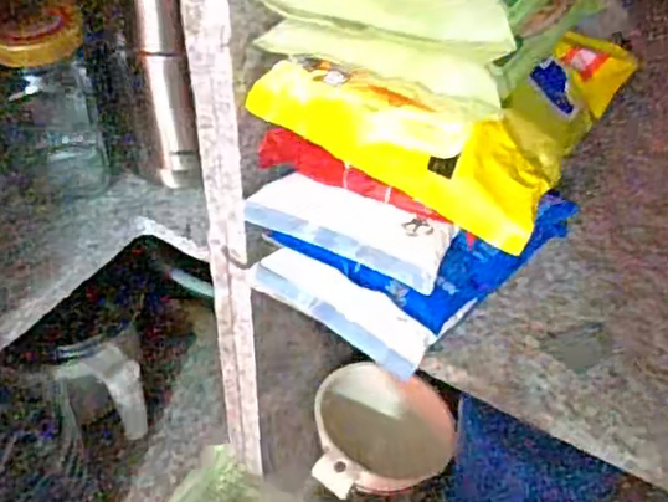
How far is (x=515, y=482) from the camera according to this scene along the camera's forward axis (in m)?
0.746

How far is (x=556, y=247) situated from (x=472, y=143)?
15.5cm

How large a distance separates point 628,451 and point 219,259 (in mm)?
269

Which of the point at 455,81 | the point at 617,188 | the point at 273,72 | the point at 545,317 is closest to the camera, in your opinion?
the point at 455,81

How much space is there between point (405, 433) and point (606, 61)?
393 millimetres

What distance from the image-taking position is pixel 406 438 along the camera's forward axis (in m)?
0.736

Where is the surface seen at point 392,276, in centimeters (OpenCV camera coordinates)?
(3.2, 1.4, 43.3)

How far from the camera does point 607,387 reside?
453 mm

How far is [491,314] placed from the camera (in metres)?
0.486

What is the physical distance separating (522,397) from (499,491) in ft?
1.100

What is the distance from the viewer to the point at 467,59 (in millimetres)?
373

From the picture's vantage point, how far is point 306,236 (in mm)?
453

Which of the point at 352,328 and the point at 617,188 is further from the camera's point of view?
the point at 617,188

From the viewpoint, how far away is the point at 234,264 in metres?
0.515

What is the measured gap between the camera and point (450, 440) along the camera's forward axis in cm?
71.6

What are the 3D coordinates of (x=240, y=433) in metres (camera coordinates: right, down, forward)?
(-0.076, 0.147, 0.639)

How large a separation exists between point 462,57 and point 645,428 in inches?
8.76

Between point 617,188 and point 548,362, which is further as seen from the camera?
point 617,188

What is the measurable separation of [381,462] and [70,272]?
14.98 inches

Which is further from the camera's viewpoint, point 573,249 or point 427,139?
point 573,249

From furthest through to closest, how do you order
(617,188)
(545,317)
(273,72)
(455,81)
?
(617,188)
(545,317)
(273,72)
(455,81)

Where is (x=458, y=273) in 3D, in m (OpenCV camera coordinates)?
(0.070, 0.013, 0.448)

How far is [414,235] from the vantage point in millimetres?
437
